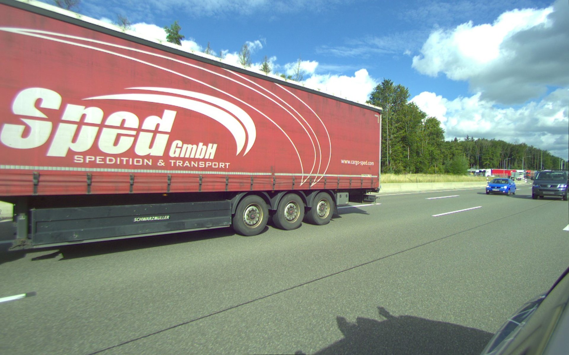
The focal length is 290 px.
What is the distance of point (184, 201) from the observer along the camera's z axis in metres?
6.43

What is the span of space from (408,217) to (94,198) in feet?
31.2

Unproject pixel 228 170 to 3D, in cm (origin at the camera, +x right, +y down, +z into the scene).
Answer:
(-119, -8, 666)

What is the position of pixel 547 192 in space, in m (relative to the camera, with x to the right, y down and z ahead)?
(18.15, 1.21, 20.00)

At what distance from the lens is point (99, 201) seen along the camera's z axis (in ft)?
17.6

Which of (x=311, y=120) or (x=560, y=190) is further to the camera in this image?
(x=560, y=190)

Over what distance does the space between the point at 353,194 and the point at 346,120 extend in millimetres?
2364

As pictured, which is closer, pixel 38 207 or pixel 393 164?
pixel 38 207

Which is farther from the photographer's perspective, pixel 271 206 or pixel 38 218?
pixel 271 206

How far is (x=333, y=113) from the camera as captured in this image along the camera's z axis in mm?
9060

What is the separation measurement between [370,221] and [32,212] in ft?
28.0

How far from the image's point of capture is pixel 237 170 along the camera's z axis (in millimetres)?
6797

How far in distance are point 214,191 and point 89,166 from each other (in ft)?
8.72

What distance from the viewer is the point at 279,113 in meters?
7.65

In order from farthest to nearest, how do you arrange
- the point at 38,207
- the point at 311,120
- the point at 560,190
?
the point at 560,190 → the point at 311,120 → the point at 38,207

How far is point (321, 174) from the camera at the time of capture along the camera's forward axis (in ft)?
28.6

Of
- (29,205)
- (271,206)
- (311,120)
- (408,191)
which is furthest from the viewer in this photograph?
(408,191)

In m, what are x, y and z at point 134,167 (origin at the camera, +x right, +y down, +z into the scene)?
(-2.66, -0.11, 5.36)

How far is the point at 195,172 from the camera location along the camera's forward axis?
649cm

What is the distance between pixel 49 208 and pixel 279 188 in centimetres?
483

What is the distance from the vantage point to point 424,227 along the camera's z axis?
8.51 meters

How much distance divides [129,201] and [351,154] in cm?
665

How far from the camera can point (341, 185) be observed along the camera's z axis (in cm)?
932
